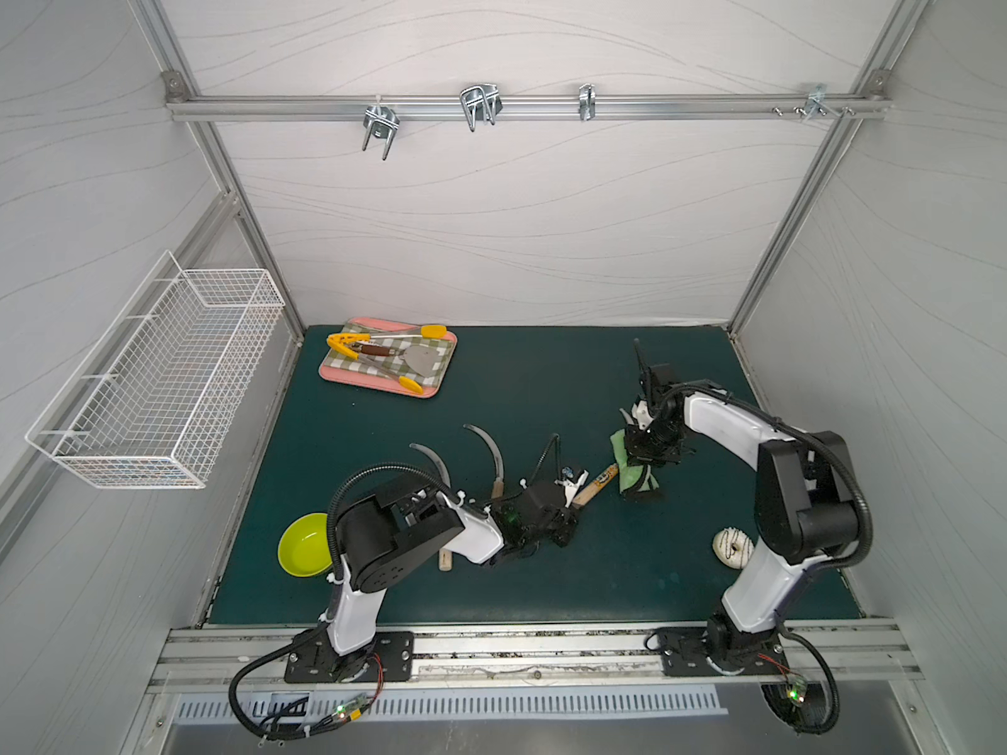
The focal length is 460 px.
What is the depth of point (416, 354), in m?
1.16
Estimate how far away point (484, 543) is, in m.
0.64
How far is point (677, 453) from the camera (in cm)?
86.1
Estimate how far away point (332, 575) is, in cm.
52.8
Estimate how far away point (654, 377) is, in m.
0.80
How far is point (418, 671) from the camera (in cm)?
73.6
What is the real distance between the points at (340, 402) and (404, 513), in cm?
59.6
